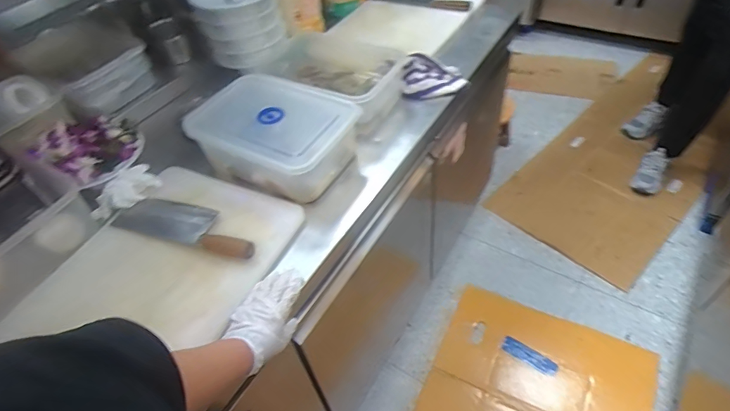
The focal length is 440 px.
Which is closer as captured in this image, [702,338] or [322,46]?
[322,46]

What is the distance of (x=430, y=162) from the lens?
1.041m

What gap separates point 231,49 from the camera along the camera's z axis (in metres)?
1.040

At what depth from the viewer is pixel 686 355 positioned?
126.8cm

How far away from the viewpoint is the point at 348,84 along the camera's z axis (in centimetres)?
100.3

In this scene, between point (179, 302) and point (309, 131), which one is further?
point (309, 131)

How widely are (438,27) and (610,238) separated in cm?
105.4

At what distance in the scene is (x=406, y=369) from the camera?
54.12 inches

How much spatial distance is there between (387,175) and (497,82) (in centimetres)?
69.0

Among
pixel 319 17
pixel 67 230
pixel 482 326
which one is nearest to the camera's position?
pixel 67 230

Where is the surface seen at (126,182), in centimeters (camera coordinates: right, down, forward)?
(-45.6, -4.4, 84.2)

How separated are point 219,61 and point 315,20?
0.268 meters

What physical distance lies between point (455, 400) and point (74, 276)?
1.056m

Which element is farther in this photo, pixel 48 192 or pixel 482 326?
pixel 482 326

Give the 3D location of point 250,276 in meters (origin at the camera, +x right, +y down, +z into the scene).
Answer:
(-0.185, 0.115, 0.708)

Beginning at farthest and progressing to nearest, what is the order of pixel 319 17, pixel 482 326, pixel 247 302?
1. pixel 482 326
2. pixel 319 17
3. pixel 247 302

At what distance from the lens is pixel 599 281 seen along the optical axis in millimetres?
1529

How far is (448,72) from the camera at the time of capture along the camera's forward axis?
1.040m

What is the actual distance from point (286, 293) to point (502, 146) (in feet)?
5.085

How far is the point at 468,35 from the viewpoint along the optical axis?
3.902 feet

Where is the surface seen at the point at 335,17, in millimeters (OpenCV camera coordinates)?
(-86, -538, 1265)

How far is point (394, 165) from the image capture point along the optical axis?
89.2cm

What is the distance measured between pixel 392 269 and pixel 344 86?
47.3 cm
